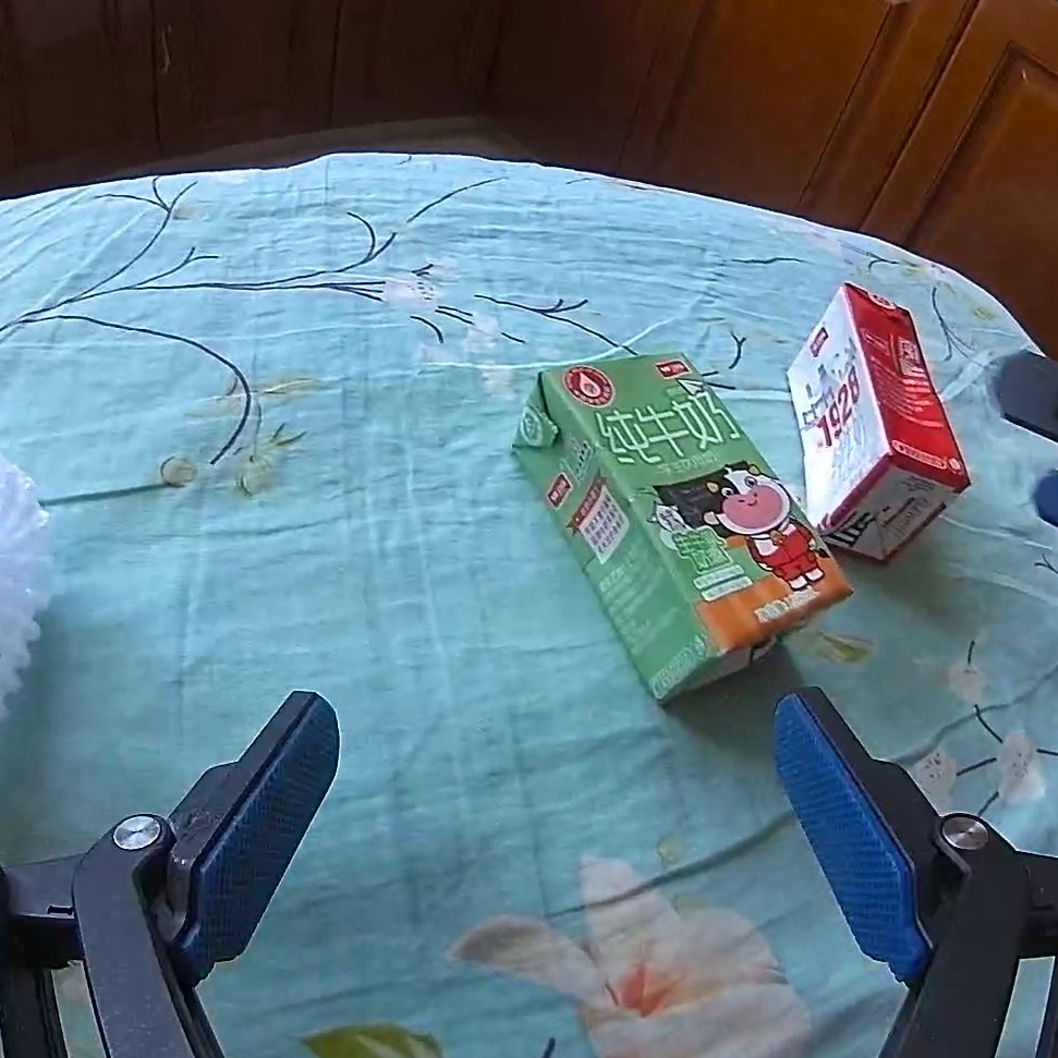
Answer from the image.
measured distance the bench located at column 256, row 512 to the green carton located at column 676, row 523 (cm) = 10.3
the green carton located at column 676, row 523 - width (cm) = 5.3
the bench located at column 256, row 512 range from camera (cm) = 15.9
camera depth of the green carton located at column 676, row 523 (cm) = 14.8
